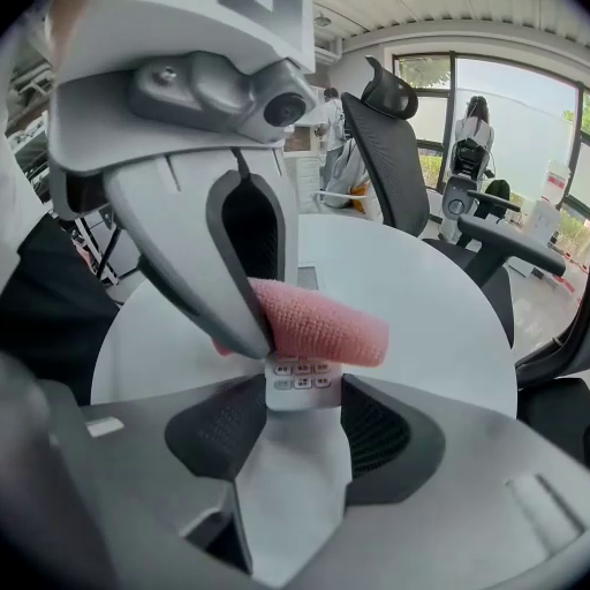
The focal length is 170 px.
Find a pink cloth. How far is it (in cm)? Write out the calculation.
Location: (314, 326)
Edge pixels: (266, 314), (388, 347)
Size in pixels = √((388 − 266)² + (347 − 314)²) = 126 px
Actual size ≈ 6.9 cm
Depth = focal length × actual size / size in pixels = 170 × 6.9 / 126 = 9.3 cm
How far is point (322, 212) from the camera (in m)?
1.016
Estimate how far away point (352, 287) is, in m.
0.192
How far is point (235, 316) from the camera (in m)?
0.083
